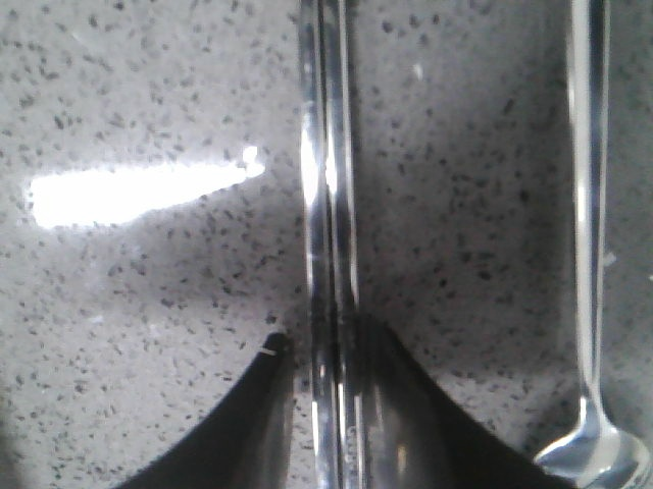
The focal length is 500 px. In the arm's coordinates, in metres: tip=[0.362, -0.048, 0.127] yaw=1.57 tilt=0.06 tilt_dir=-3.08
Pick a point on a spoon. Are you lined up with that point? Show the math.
Spoon: pixel (599, 455)
Where the gripper would land: (335, 347)
Gap right in the image ~ 0.069 m
Gap up in the image ~ -0.034 m
Image right, in the arm's axes = (cos(yaw), sin(yaw)) = (cos(1.57), sin(1.57)) = (0.001, 1.000)
Image up, in the arm's axes = (-sin(yaw), cos(yaw)) = (-1.000, 0.001)
Move = gap right * image right + gap up * image up = 0.069 * (0.001, 1.000) + (-0.034) * (-1.000, 0.001) = (0.034, 0.069) m
Target = tip + move = (0.362, -0.048) + (0.034, 0.069) = (0.396, 0.021) m
Distance to move = sqrt(0.034**2 + 0.069**2) = 0.077 m
Lined up (within 0.02 m)? 0.077 >= 0.02, so no
